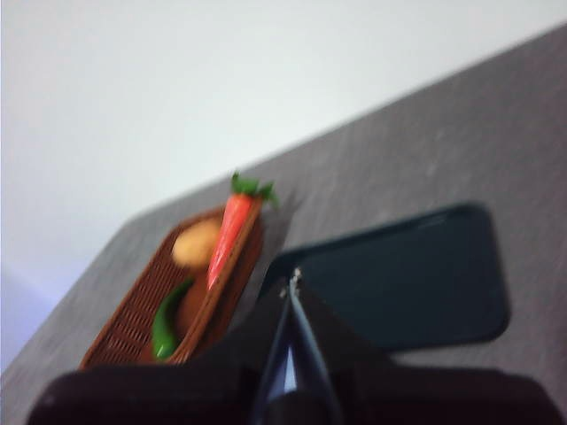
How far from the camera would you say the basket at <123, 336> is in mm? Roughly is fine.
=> about 526 mm
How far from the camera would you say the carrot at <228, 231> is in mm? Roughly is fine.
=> about 532 mm
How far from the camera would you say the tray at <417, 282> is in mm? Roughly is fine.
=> about 374 mm
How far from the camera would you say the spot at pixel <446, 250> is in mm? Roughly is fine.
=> about 385 mm
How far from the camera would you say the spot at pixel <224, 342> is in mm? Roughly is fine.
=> about 88 mm
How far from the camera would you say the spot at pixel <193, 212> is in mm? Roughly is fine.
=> about 851 mm
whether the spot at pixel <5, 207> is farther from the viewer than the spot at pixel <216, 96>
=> yes
